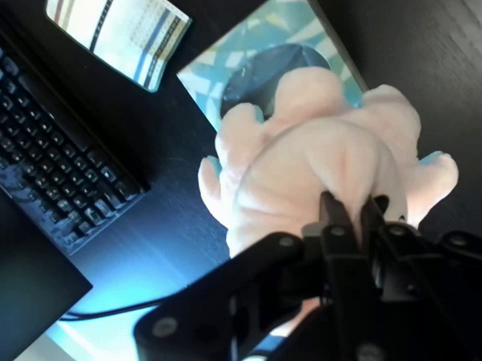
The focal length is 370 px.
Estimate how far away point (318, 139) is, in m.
0.165
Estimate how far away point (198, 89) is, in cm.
28.2
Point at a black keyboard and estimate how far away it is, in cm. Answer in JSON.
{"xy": [24, 137], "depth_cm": 44.2}
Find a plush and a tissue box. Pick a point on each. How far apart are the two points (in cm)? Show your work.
Plush: at (334, 147), depth ≈ 16.3 cm
Tissue box: at (282, 40), depth ≈ 26.3 cm
Difference across the image ≈ 8.8 cm
Depth difference = 26.3 − 16.3 = 10.0 cm
Distance = √(difference across the image² + depth difference²) = √(8.8² + 10.0²) = 13.3 cm
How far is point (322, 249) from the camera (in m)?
0.118
